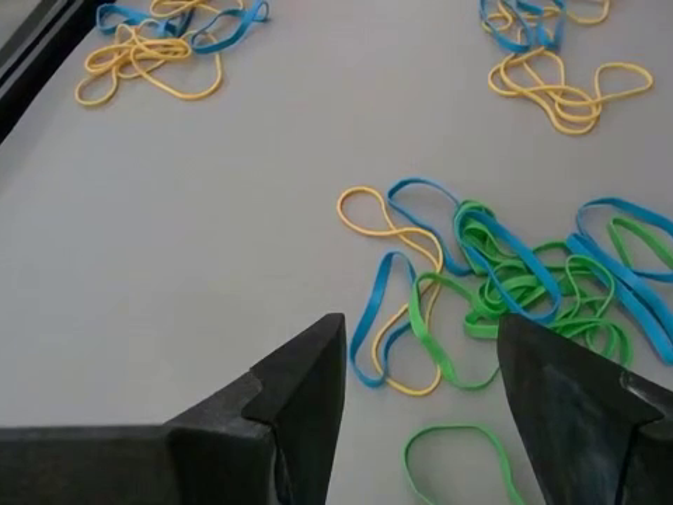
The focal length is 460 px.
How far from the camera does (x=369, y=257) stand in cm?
26.3

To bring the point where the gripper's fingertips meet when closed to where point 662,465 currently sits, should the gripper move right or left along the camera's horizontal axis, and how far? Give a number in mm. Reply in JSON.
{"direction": "right", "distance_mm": 17}

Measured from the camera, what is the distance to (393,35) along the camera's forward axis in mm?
362

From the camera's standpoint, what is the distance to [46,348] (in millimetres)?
258

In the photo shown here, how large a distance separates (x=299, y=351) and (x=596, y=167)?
0.881 feet

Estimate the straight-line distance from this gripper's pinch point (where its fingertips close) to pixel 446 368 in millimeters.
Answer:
125

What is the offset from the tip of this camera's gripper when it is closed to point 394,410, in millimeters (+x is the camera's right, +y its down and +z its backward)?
(8, 57, -110)

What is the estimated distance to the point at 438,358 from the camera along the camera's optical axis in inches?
8.83

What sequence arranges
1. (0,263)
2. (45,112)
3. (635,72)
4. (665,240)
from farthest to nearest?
(45,112) → (635,72) → (0,263) → (665,240)

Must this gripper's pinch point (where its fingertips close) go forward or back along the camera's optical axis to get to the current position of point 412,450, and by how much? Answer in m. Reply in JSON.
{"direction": "forward", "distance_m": 0.099}

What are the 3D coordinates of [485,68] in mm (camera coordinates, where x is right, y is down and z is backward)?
(113, -139, -332)

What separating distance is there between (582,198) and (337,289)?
16.0cm

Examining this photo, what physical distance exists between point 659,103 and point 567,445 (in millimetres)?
325

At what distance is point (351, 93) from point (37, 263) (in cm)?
23.1

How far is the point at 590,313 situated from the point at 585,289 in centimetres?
1.4

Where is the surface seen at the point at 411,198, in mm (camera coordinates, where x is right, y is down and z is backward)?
(47, -34, -281)

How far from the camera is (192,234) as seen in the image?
0.28 metres

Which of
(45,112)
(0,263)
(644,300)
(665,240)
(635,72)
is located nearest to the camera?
(644,300)

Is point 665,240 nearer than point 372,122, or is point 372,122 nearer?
point 665,240

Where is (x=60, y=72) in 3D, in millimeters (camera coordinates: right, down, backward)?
(-216, -142, -379)

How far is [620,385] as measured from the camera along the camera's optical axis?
6.5 cm

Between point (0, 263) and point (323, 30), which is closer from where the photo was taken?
point (0, 263)

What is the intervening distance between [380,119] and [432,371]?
179 mm

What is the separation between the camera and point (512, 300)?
0.737 feet

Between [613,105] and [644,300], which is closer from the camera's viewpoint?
[644,300]

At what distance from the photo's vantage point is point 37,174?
0.33m

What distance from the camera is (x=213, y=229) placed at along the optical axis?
0.28 meters
